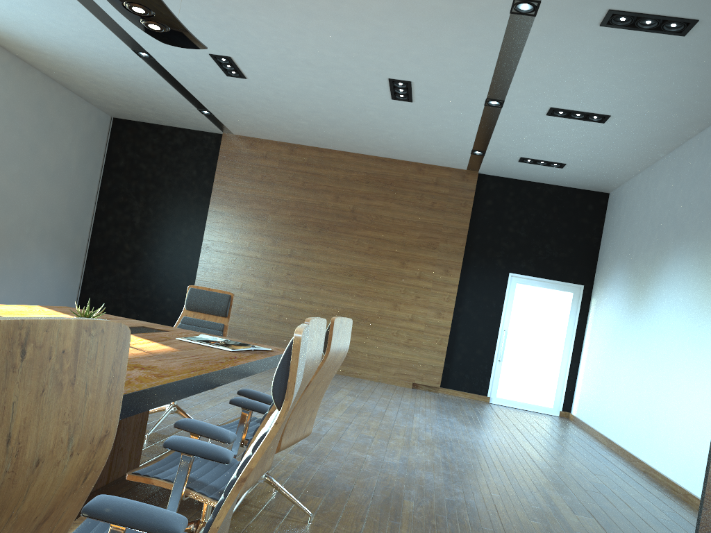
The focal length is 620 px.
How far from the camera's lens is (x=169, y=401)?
2287 millimetres

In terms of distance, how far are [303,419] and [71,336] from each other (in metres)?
2.67

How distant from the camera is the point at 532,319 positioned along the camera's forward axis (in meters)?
10.1

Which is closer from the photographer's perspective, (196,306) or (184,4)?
(196,306)

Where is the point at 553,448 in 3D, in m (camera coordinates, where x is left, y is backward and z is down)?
(-2.22, -6.93, 1.73)

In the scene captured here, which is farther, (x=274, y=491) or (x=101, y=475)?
(x=274, y=491)

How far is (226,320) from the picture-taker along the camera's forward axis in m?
4.91

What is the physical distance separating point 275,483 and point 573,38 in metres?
4.28

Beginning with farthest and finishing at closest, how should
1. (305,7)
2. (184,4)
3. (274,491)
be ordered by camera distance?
(184,4), (305,7), (274,491)

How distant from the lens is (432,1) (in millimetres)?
4945

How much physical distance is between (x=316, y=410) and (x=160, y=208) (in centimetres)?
825

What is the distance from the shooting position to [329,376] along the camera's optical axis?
3.44 metres

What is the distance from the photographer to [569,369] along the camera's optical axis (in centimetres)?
995

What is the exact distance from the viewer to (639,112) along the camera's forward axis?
6453 millimetres

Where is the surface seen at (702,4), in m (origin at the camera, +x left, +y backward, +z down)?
(-2.44, -4.32, -2.04)

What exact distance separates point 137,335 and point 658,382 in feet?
18.0

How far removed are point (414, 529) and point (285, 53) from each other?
5.10 meters

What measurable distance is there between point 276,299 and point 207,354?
7184 millimetres

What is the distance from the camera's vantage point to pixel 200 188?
10.8m

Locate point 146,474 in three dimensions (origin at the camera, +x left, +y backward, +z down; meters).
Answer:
(0.79, -2.31, 0.68)

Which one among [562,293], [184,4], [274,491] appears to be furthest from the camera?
[562,293]

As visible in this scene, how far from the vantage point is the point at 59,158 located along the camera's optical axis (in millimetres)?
9753

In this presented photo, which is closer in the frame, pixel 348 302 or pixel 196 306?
pixel 196 306
